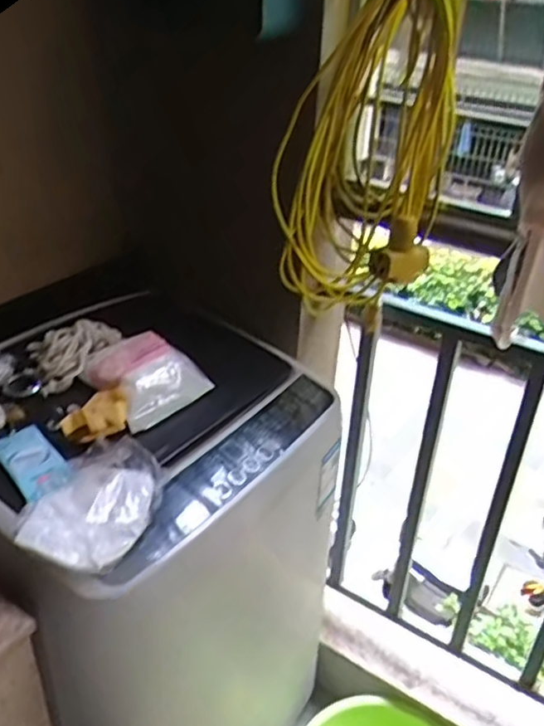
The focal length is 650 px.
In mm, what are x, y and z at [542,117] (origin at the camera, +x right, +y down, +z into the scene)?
(270, -245, 644)

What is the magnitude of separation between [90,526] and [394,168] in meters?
0.603

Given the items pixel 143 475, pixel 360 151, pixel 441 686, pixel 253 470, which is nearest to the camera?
pixel 143 475

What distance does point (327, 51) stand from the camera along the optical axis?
0.873 m

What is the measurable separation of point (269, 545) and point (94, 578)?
636 millimetres

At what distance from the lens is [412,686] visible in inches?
50.43

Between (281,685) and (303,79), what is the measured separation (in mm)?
1132

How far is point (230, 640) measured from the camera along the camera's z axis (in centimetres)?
126.4

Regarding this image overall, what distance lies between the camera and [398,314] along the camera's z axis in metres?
1.041

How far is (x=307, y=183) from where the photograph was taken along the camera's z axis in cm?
90.8

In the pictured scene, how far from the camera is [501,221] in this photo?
2.781ft

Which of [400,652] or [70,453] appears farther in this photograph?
[400,652]

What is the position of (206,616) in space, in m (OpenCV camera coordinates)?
(-0.124, 0.484, 1.238)

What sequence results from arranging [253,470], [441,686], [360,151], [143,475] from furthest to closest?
[441,686] > [360,151] > [253,470] > [143,475]

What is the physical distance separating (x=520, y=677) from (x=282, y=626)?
0.461 m

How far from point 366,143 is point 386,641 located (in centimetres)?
98.0

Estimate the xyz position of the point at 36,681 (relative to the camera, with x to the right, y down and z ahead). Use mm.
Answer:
(-257, 347, 708)

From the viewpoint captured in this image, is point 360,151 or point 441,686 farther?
point 441,686

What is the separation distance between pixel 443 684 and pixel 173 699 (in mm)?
529

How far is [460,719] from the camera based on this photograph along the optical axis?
122.2 cm

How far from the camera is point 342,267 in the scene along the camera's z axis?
100.2 centimetres

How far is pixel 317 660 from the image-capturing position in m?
1.349

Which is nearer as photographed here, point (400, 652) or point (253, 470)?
point (253, 470)
